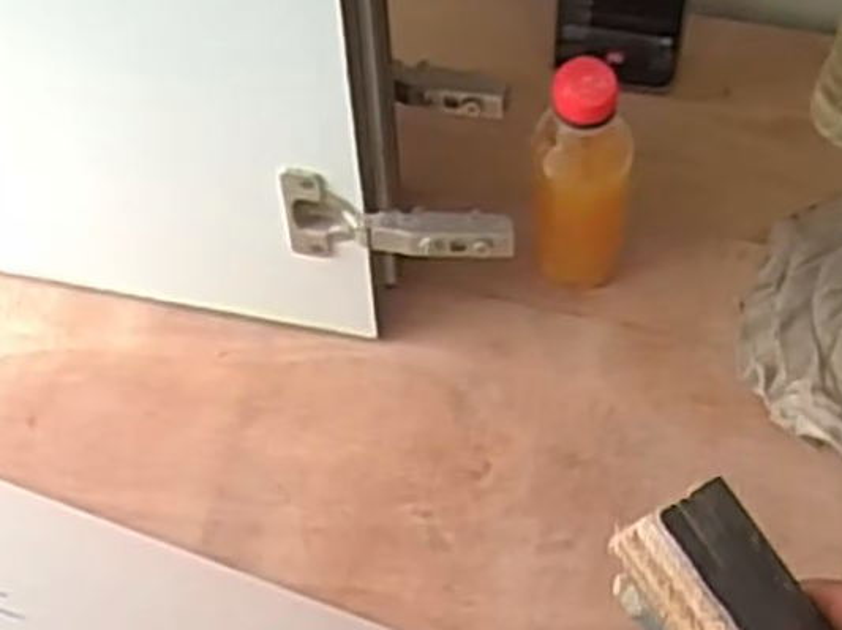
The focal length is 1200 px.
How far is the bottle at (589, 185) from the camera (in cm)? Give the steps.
Edge pixels: (584, 55), (584, 288)
Physical size ≈ 12.0 cm
Apparent size = 288 − 55 = 233 px
Depth = focal length × physical size / apparent size = 1200 × 12.0 / 233 = 61.8 cm
